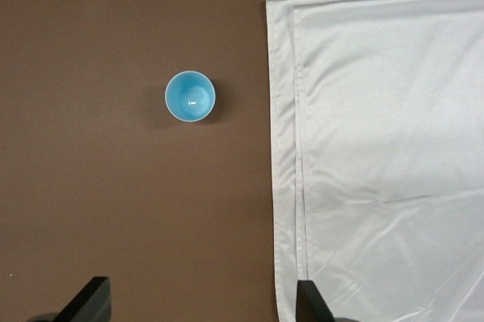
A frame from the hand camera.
**What two moves in the plane at right angles to the fingers would put the TCP in line with the blue cup near x=189, y=96? (in cm) Just the number. Use signs: + is right and down.**
[-5.0, -16.4]

**How far forward of the tool tip is the blue cup near x=189, y=96, along the tool axis? (in cm) Just the number.**
40.6

